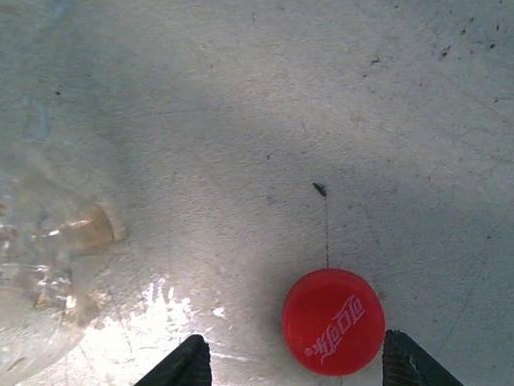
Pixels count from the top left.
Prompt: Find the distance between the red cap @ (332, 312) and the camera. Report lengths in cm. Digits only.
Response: 11.0

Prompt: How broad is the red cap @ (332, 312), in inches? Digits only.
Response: 1.1

